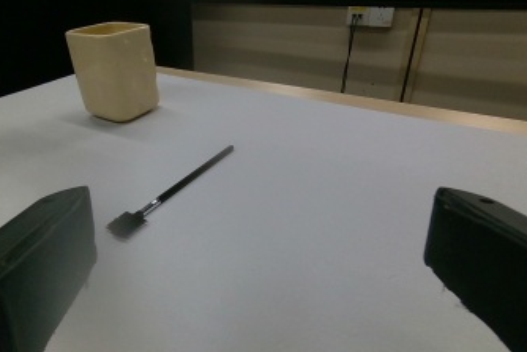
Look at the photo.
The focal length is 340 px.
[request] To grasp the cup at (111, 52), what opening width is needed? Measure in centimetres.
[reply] 9.7 centimetres
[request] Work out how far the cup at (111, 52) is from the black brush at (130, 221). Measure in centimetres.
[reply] 22.3 centimetres
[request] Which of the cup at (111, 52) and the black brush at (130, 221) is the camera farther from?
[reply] The cup
